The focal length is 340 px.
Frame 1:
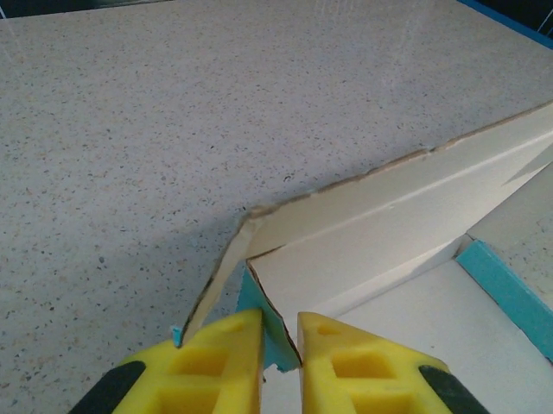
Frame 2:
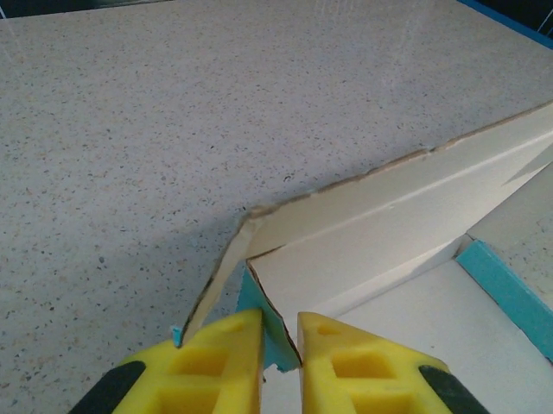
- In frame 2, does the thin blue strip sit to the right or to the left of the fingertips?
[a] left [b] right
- [b] right
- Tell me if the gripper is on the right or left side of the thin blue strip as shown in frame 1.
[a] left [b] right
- [a] left
